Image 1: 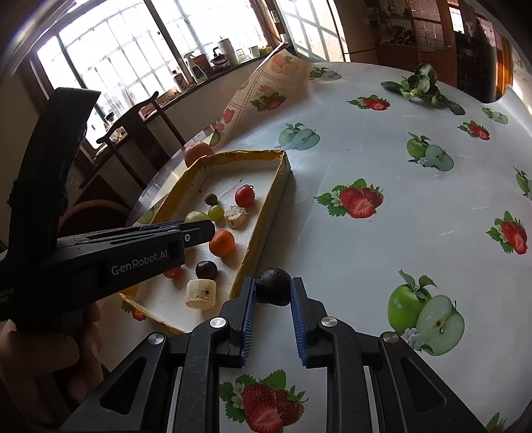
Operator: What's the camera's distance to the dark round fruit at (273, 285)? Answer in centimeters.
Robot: 11.6
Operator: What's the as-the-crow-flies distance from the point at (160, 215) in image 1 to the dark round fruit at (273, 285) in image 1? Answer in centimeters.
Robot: 27.9
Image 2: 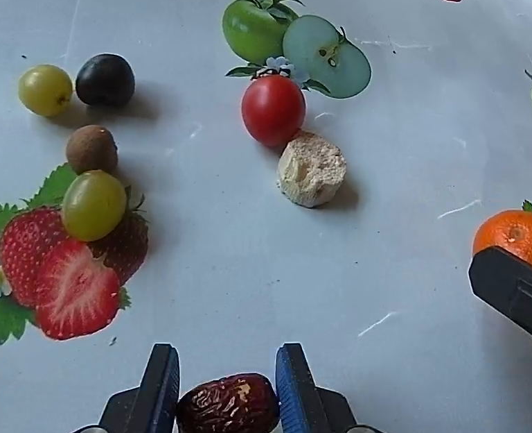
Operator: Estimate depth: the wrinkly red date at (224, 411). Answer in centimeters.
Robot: 10.5
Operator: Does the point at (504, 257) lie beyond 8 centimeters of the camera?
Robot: Yes.
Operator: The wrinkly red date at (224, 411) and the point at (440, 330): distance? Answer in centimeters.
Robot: 11.5
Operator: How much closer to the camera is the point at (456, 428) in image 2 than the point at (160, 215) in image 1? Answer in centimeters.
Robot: 16.6
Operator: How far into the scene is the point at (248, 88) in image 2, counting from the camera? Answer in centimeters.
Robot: 19.4
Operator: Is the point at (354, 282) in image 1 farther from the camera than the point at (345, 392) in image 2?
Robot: Yes.
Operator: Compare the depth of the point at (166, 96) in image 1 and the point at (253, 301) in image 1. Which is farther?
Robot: point at (166, 96) in image 1
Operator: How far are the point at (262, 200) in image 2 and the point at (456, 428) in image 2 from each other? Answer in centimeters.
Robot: 13.3
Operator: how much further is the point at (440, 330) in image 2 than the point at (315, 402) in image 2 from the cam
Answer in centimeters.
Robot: 8.5
